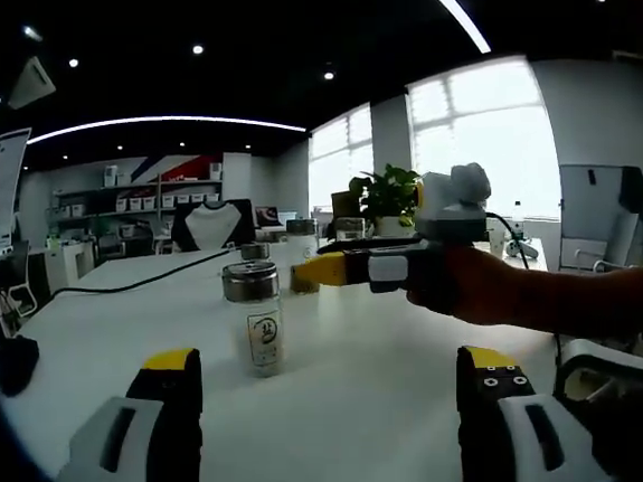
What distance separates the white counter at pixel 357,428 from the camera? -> 10.7cm
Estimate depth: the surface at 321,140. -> 410.5cm
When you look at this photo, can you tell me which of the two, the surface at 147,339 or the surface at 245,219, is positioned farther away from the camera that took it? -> the surface at 245,219
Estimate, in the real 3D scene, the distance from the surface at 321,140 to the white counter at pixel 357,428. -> 446.5cm
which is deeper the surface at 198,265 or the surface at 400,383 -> the surface at 198,265
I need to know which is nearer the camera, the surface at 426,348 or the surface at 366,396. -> the surface at 366,396
